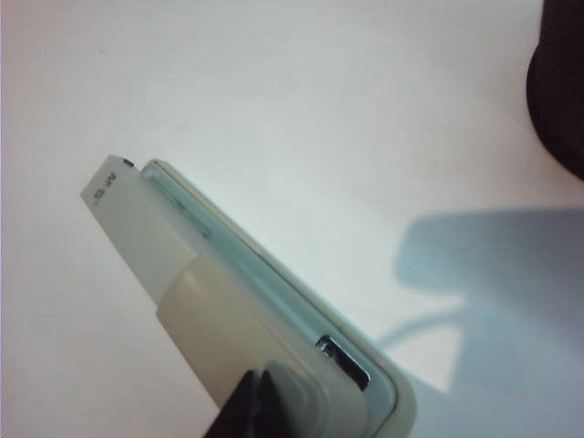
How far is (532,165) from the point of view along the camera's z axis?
0.14m

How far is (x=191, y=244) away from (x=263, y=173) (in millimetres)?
53

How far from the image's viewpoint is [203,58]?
0.22 metres

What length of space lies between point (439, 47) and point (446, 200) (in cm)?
6.2

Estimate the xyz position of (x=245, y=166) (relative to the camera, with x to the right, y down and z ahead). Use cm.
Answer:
(-2.4, -2.3, 18.7)

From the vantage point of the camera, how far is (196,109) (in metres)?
0.21

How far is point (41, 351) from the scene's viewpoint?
8.35 inches

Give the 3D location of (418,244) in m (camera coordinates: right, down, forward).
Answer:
(0.043, 0.009, 0.146)

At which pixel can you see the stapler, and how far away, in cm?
(211, 302), 12.4 cm

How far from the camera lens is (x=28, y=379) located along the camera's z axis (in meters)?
0.21

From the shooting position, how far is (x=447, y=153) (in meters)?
0.15

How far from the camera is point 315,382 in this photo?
104 millimetres

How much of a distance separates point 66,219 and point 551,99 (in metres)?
0.23

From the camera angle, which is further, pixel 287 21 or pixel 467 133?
pixel 287 21

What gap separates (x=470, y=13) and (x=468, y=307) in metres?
0.11

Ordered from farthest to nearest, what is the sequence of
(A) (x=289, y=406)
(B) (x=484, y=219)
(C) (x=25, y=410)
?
(C) (x=25, y=410) → (B) (x=484, y=219) → (A) (x=289, y=406)

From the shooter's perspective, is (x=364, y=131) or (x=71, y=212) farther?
(x=71, y=212)

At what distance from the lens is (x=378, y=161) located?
0.527ft
